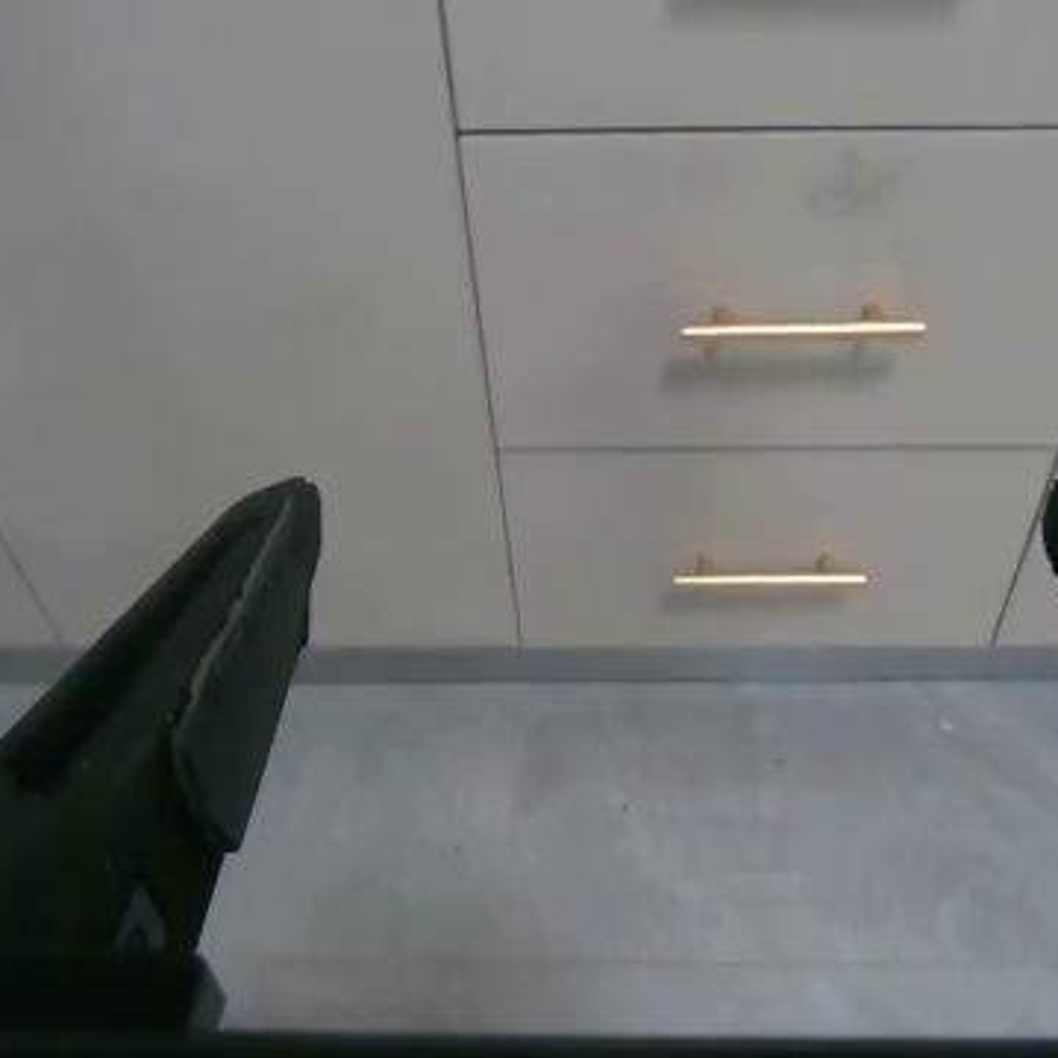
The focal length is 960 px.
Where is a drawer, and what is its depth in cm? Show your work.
Pixel: (921, 515)
Edge pixels: (516, 550), (1021, 547)
Apparent size = √((1021 - 516)² + (550 - 547)²) = 505 px
Actual size ≈ 41.9 cm
Distance from the camera = focal length · actual size / apparent size = 960 · 41.9 / 505 = 79.7 cm
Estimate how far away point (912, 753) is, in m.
0.81
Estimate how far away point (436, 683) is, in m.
0.87
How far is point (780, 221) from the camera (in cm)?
59.3
